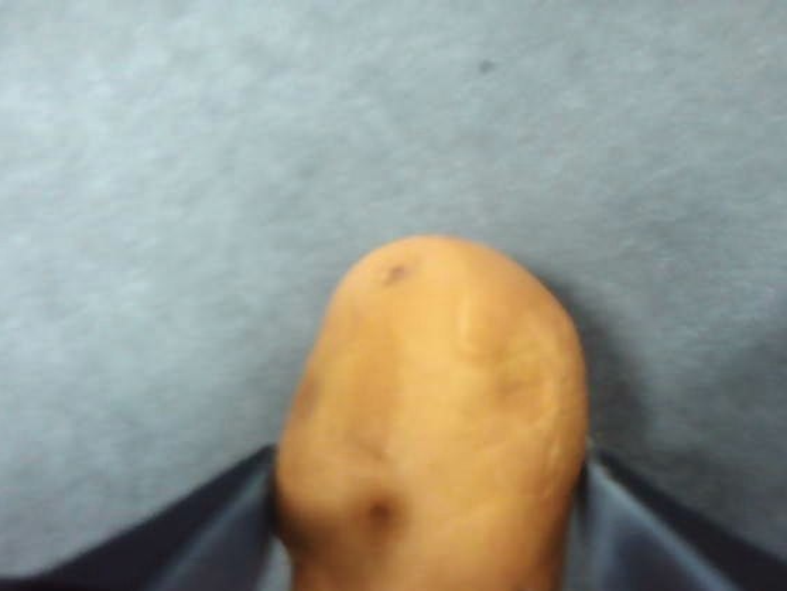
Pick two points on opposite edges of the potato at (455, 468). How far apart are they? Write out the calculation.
Actual size ≈ 5.2 cm
Opposite edges: (281, 439), (572, 488)
Apparent size = √((572 − 281)² + (488 − 439)²) = 295 px
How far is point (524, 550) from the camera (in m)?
0.101
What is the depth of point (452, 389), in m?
0.102
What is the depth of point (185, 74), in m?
0.201
